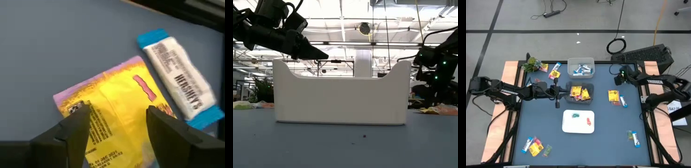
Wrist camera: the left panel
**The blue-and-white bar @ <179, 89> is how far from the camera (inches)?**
Maybe 4.7 in.

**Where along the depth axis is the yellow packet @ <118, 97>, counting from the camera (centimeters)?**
The yellow packet @ <118, 97> sits about 11.5 cm away.

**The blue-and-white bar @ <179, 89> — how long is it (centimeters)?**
9.0 cm end to end.

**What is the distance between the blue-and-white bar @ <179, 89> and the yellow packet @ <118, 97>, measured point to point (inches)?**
Roughly 2.0 in.

